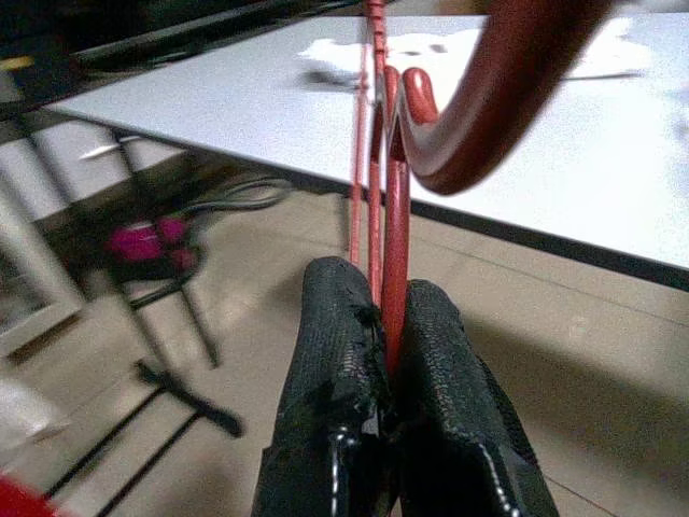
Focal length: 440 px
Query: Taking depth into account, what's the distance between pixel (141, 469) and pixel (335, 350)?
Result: 98.9 centimetres
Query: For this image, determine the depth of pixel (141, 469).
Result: 86.5 centimetres
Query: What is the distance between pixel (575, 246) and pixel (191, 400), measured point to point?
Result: 88.7 centimetres
